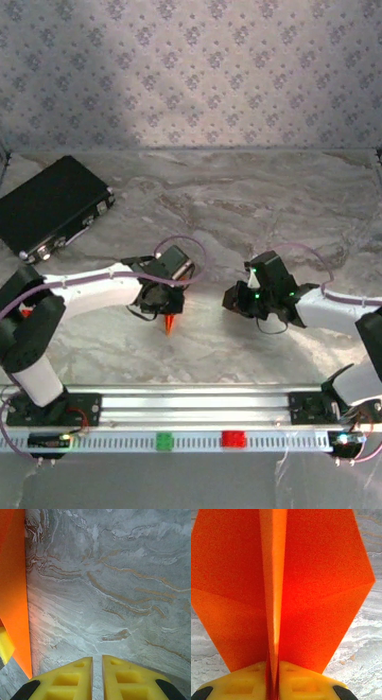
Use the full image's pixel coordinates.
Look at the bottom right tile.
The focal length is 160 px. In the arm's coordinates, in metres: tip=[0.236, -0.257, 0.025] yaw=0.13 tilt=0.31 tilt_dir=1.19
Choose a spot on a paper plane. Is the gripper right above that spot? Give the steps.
Paper plane: at (309, 591)
Where the gripper would land: (269, 660)
Offset right in the image ≈ 0.015 m
Offset up in the image ≈ 0.044 m
Image right, in the arm's axes = (cos(yaw), sin(yaw)) = (cos(0.13), sin(0.13)) = (0.992, 0.130)
Image up, in the arm's axes = (-sin(yaw), cos(yaw)) = (-0.130, 0.992)
Move = offset right × image right + offset up × image up = 0.015 × (0.992, 0.130) + 0.044 × (-0.130, 0.992) = (0.009, 0.046) m
New position = tip + move = (0.236, -0.257) + (0.009, 0.046) = (0.245, -0.211) m
Length of the move = √(0.009² + 0.046²) = 0.047 m
Lined up (within 0.02 m)? 0.047 ≥ 0.02, so no
